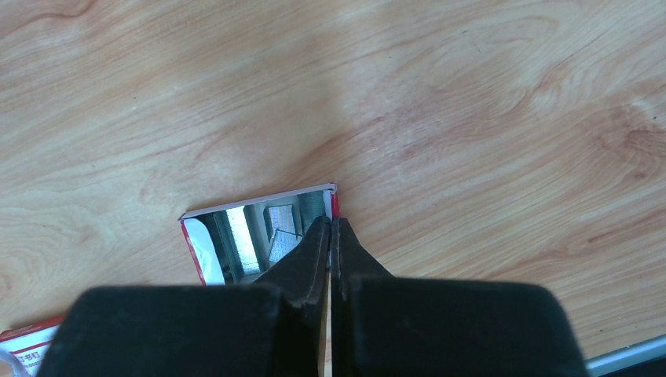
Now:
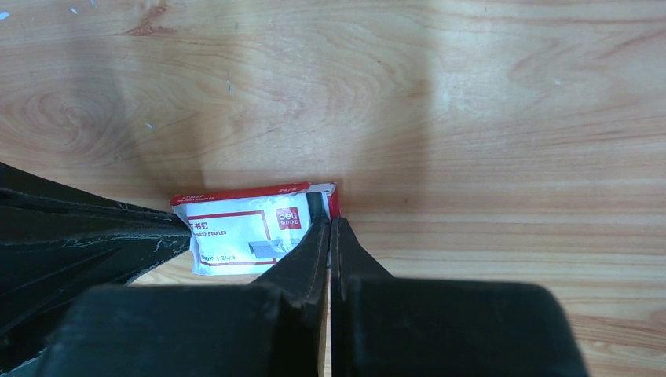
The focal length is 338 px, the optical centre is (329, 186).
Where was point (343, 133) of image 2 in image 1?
[53, 285]
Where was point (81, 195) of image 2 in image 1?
moved
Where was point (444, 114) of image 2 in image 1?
[116, 243]
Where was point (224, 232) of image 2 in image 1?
out of view
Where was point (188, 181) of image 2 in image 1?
out of view
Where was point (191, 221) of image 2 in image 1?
out of view
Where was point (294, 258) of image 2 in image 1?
on the gripper
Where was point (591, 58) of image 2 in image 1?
[185, 171]
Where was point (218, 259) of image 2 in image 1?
out of view
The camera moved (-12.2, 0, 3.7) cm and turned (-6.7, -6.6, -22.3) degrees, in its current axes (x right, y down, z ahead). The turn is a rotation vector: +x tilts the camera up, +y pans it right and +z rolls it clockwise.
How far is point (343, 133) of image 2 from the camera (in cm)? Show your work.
Match in image 1: (53, 285)
Lens distortion: small
Without the rotation = (53, 285) rotated by (6.7, 6.6, 22.3) degrees = (106, 144)
Shift in x = 106 - 343 = -237 px
Pixels from centre = 106 - 329 = -223 px
Depth = (focal length * move right - pixels from centre * move ahead) / shift = (338 * (-12.2) - (-223) * 3.7) / (-237) = (-4123.6 - (-825.1)) / (-237) = -3298.5 / (-237) = 13.9 cm
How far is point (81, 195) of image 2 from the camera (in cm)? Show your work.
Match in image 1: it moved, so can't triangulate
Depth by eye ~ 12.5 cm
